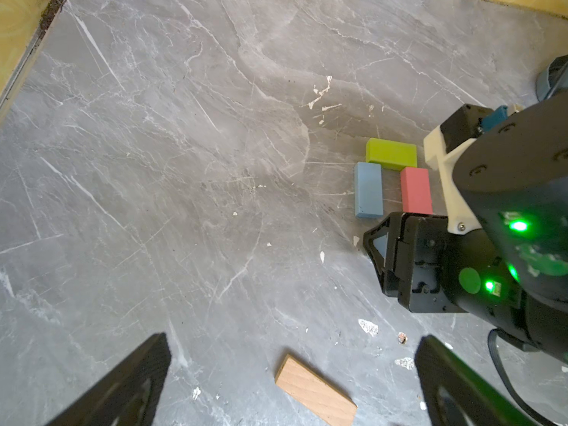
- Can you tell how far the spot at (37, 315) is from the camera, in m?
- 0.245m from the camera.
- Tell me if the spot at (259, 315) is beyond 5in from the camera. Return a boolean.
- True
